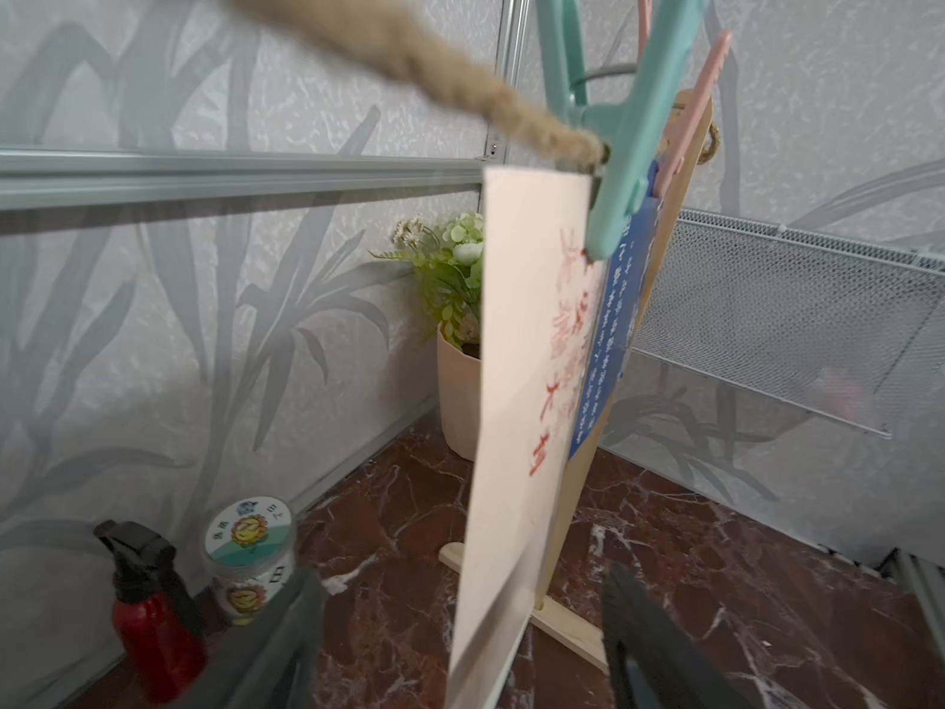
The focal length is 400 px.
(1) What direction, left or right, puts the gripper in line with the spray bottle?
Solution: left
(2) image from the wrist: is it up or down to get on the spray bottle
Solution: down
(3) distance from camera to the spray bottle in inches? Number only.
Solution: 11.8
